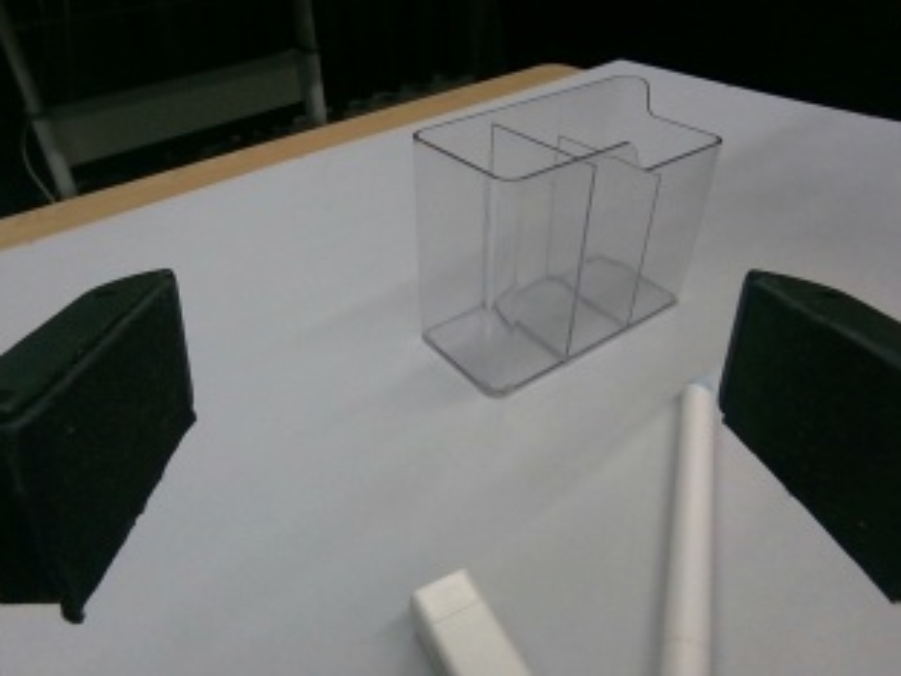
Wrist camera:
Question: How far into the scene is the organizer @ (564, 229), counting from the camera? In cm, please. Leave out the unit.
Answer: 24.2

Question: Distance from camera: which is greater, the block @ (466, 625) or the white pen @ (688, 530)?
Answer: white pen

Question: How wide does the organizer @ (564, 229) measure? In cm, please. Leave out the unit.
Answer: 13.5

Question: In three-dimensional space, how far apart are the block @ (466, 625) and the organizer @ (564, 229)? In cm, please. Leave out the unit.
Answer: 14.5

